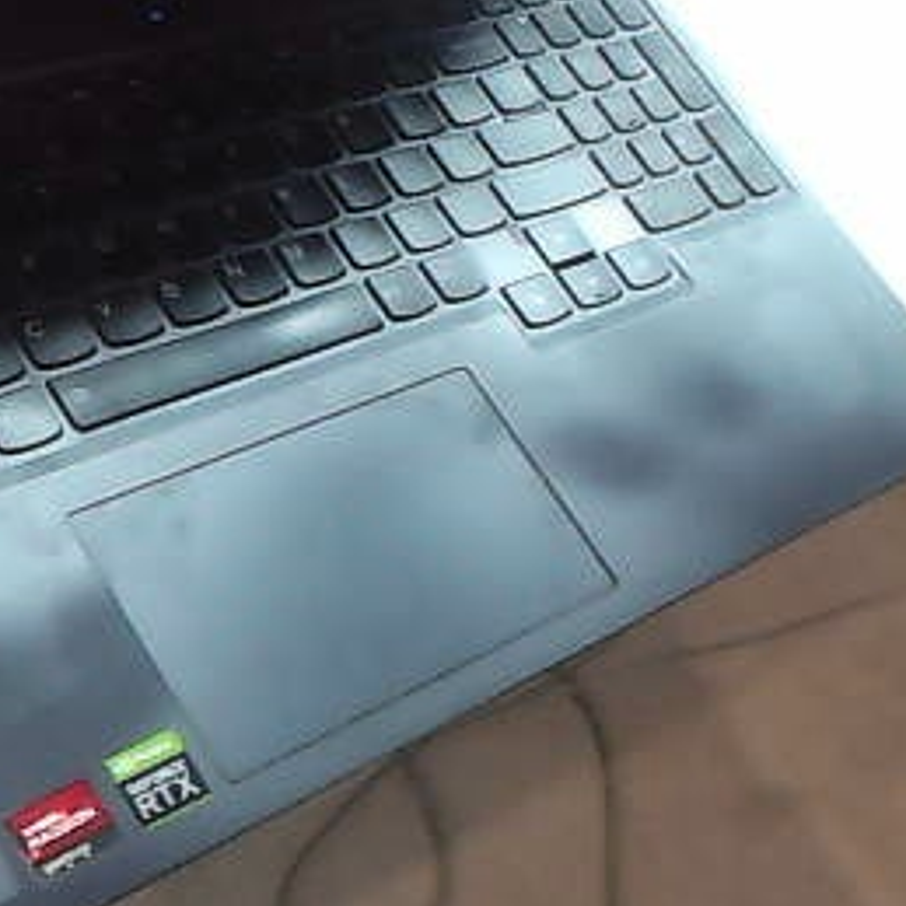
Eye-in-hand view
Between the stickers and the touchpad, the nearer to the camera turns out to be the stickers.
The real-world width of the touchpad is close to 7.5 cm.
Measured from the camera, the keypad is 42.4 cm away.
